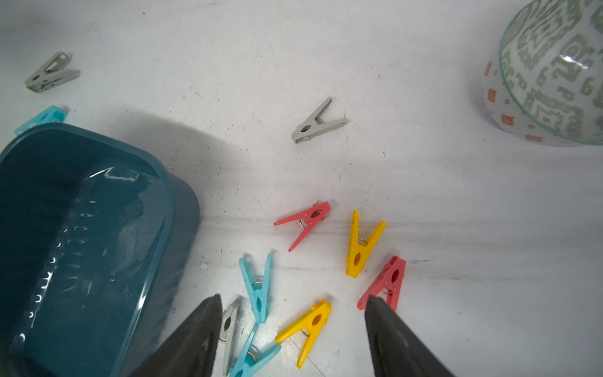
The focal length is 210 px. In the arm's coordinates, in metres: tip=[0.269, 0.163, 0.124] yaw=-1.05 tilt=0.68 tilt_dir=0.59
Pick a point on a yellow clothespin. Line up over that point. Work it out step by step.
Yellow clothespin: at (308, 329)
Where the gripper would land: (302, 271)
Gap right in the picture: about 0.006 m
Gap up in the picture: about -0.042 m
Picture right, in the arm's axes = (cos(yaw), sin(yaw)) = (cos(-1.05), sin(-1.05)) = (0.498, -0.867)
Picture up, in the arm's axes = (-sin(yaw), cos(yaw)) = (0.867, 0.498)
Move = gap right * picture right + gap up * picture up = 0.006 * (0.498, -0.867) + (-0.042) * (0.867, 0.498) = (-0.033, -0.026) m
Target = tip + move = (0.269, 0.163) + (-0.033, -0.026) = (0.236, 0.137) m
Length of the move = sqrt((-0.033)^2 + (-0.026)^2) = 0.042 m
Lined up to begin with (within 0.02 m)? 0.042 >= 0.02, so no
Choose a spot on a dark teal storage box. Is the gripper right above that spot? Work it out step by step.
Dark teal storage box: at (82, 228)
Where the gripper would land: (302, 271)
Gap right in the picture: about -0.232 m
Gap up in the picture: about 0.037 m
Picture right, in the arm's axes = (cos(yaw), sin(yaw)) = (cos(-1.05), sin(-1.05)) = (0.498, -0.867)
Picture up, in the arm's axes = (-sin(yaw), cos(yaw)) = (0.867, 0.498)
Move = gap right * picture right + gap up * picture up = -0.232 * (0.498, -0.867) + 0.037 * (0.867, 0.498) = (-0.083, 0.220) m
Target = tip + move = (0.269, 0.163) + (-0.083, 0.220) = (0.186, 0.383) m
Length of the move = sqrt((-0.083)^2 + 0.220^2) = 0.235 m
Lined up (within 0.02 m)? 0.235 >= 0.02, so no
